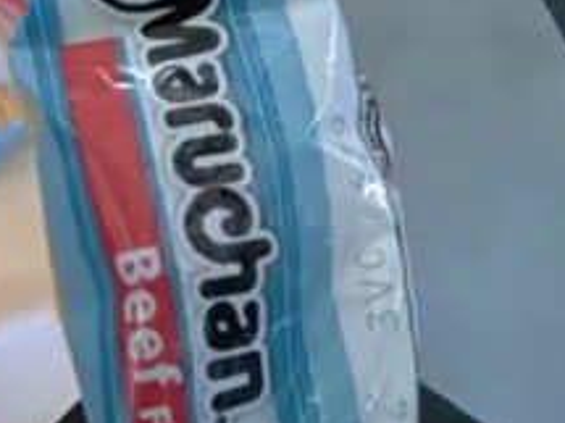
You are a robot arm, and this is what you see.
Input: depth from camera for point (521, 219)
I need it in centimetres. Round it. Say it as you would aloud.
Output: one hundred twenty-nine centimetres
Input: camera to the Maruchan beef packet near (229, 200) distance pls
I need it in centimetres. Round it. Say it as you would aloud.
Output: seven centimetres
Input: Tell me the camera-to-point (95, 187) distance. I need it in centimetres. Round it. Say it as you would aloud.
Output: seven centimetres
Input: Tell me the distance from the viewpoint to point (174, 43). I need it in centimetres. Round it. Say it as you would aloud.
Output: seven centimetres
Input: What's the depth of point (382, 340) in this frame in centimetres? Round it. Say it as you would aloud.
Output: seven centimetres
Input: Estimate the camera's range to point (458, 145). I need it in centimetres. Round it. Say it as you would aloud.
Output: one hundred thirty-two centimetres
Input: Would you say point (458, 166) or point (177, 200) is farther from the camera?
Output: point (458, 166)
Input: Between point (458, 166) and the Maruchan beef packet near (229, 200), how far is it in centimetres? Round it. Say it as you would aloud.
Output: one hundred twenty-five centimetres
